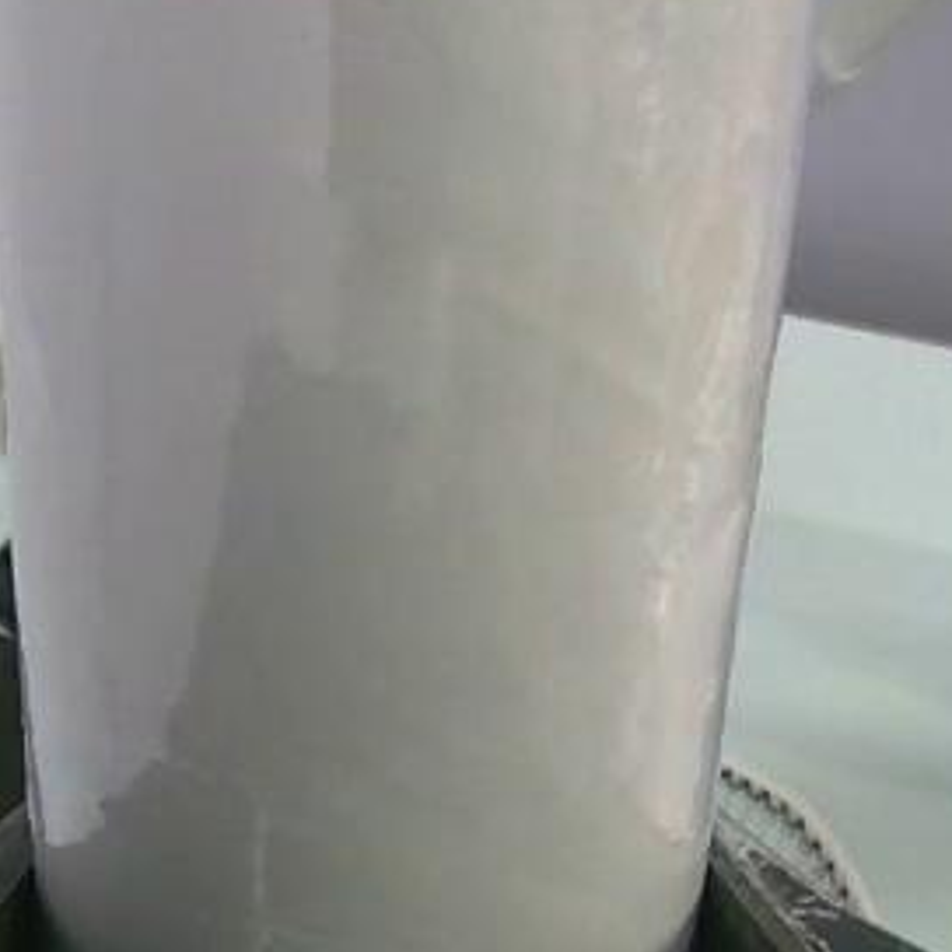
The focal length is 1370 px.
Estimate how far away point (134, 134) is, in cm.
8.0
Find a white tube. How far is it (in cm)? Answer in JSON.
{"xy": [404, 82], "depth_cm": 7.5}
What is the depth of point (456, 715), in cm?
8.9
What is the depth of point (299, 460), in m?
0.08
